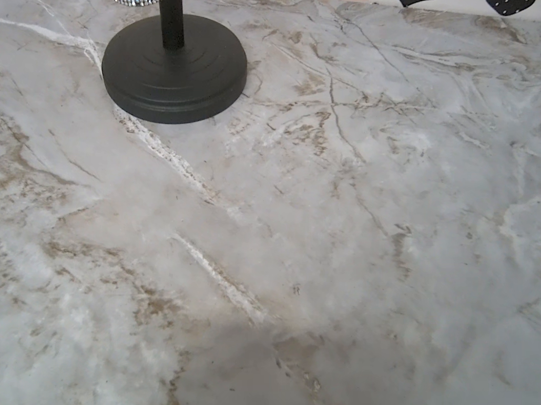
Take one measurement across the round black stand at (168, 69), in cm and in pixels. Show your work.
Real size ≈ 10.7 cm
Endpoints: (102, 74), (246, 65)
Apparent size = sqrt((246 - 102)^2 + (74 - 65)^2) = 144 px
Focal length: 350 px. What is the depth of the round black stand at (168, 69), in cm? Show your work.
Depth = focal length * real size / apparent size = 350 * 10.7 / 144 = 26.0 cm
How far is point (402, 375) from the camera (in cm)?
17.2
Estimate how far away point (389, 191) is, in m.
0.230
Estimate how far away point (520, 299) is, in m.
0.194
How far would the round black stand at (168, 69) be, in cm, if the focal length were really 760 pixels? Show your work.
Depth = focal length * real size / apparent size = 760 * 10.7 / 144 = 56.5 cm
